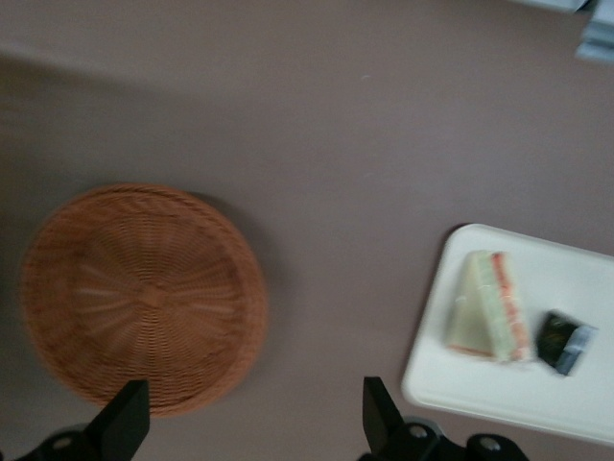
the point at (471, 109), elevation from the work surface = 0.0 cm
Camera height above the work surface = 48.4 cm
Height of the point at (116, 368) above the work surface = 2.1 cm
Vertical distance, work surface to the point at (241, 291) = 2.1 cm
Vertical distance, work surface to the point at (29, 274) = 5.0 cm
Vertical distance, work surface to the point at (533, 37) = 0.0 cm
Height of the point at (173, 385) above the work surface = 2.9 cm
